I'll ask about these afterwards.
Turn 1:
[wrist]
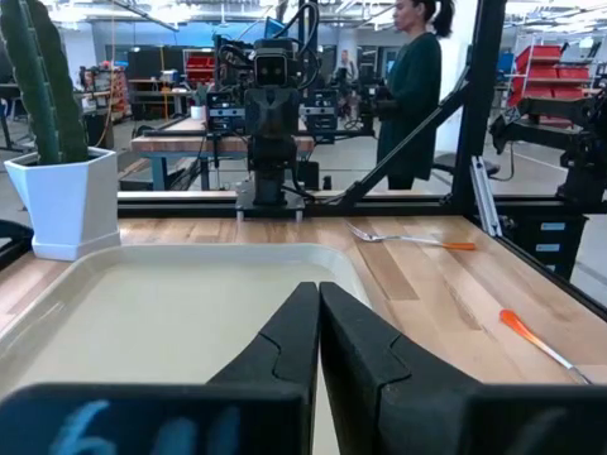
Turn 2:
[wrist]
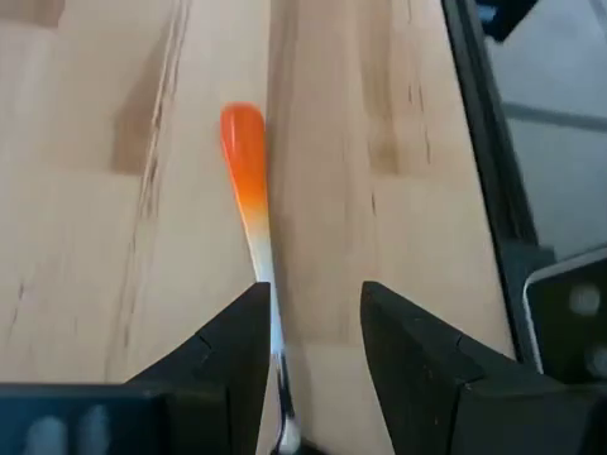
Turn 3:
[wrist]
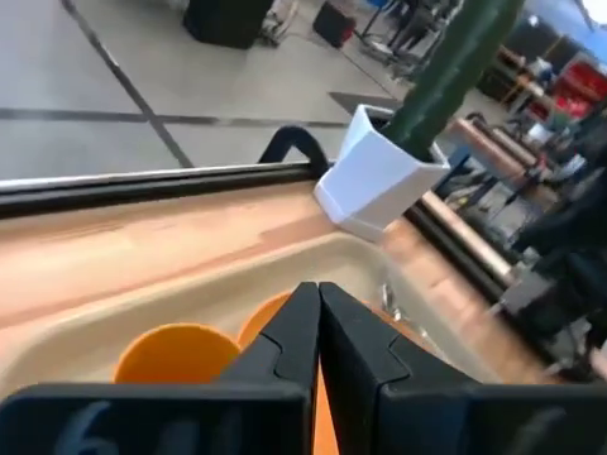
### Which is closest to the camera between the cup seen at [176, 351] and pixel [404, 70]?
the cup seen at [176, 351]

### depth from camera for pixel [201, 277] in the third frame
approx. 35.7 centimeters

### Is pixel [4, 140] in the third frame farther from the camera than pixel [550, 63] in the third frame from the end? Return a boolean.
false

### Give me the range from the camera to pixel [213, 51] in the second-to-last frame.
approx. 17.5 centimeters

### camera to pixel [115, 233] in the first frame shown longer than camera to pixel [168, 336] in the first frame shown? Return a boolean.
true

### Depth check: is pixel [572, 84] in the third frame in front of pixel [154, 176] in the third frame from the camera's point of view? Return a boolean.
false

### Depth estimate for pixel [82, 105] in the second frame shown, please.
approx. 15.0 centimeters

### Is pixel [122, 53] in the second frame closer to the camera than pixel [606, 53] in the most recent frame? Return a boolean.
true

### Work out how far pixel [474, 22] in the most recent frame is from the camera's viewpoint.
approx. 45.9 centimeters

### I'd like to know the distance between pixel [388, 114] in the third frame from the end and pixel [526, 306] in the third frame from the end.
approx. 129.3 centimeters

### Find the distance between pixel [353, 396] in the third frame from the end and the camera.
approx. 7.3 centimeters

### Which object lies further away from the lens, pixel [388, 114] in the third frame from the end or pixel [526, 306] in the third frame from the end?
pixel [388, 114] in the third frame from the end

